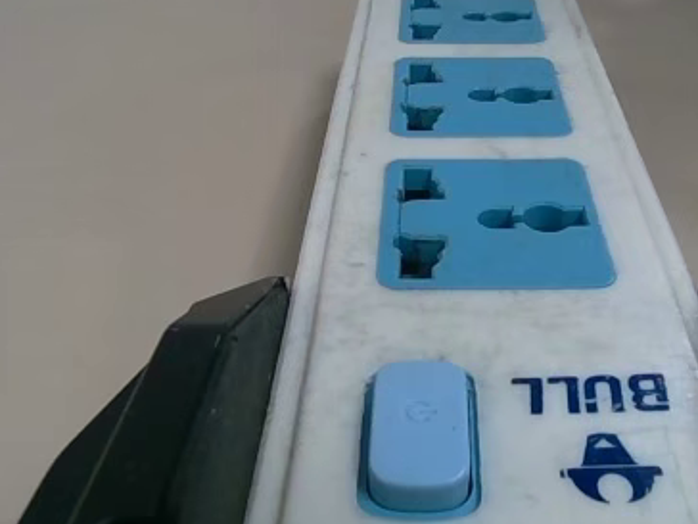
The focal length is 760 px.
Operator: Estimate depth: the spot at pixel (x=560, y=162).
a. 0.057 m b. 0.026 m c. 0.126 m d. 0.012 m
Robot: c
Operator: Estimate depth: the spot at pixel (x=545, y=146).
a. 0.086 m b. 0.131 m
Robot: b
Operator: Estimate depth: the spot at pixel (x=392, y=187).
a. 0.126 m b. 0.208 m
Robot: a
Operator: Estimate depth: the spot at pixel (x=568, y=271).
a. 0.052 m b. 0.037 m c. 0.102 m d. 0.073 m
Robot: c
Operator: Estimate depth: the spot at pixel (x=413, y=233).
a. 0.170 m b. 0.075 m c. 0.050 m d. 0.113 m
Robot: d
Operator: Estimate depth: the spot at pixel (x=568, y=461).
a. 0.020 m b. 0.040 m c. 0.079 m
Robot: c
